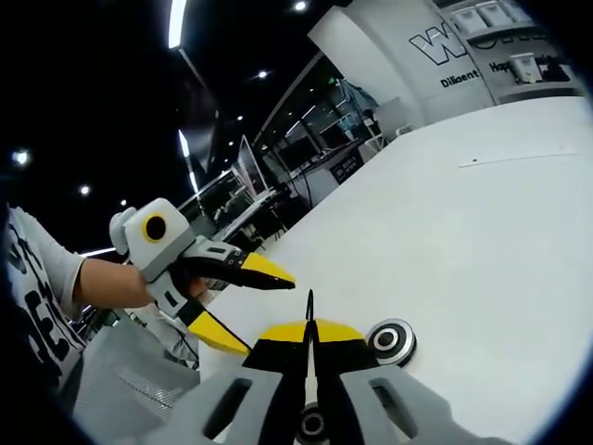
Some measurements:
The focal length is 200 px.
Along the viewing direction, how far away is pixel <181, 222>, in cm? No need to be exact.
Somewhere near 18 centimetres.
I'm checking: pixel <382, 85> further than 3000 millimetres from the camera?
No
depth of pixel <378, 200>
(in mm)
It's 389 millimetres away.
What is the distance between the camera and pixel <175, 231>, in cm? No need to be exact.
It's roughly 17 centimetres from the lens.
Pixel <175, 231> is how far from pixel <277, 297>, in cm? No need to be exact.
~20 centimetres
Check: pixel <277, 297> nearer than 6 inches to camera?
No
